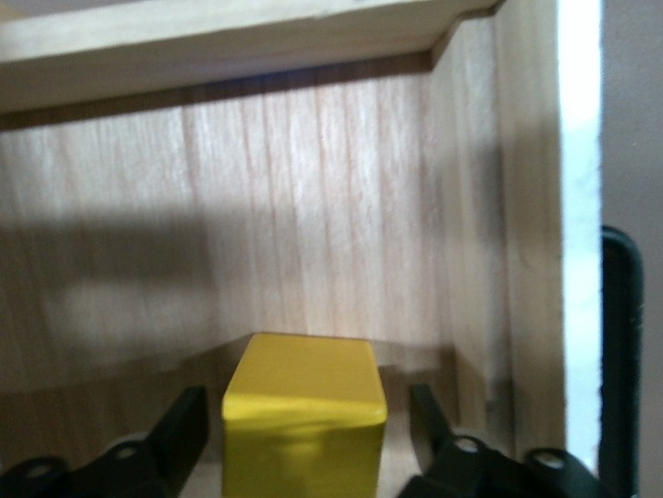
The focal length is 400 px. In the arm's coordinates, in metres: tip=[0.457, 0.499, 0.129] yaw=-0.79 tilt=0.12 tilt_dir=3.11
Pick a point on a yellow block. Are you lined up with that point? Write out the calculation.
Yellow block: pixel (303, 420)
Going straight down, the gripper lands at: (307, 396)
Offset right in the picture ≈ 0.006 m
Offset up in the picture ≈ 0.018 m (measured parallel to the ground, though from here the point appears below the landing spot)
Picture right, in the arm's axes = (cos(yaw), sin(yaw)) = (cos(-0.79), sin(-0.79)) = (0.704, -0.710)
Picture up, in the arm's axes = (-sin(yaw), cos(yaw)) = (0.710, 0.704)
Move = offset right × picture right + offset up × picture up = 0.006 × (0.704, -0.710) + 0.018 × (0.710, 0.704) = (0.017, 0.008) m
Goal = tip + move = (0.457, 0.499) + (0.017, 0.008) = (0.474, 0.507) m
Length of the move = √(0.017² + 0.008²) = 0.019 m
Lined up (within 0.02 m)? 0.019 < 0.02, so yes
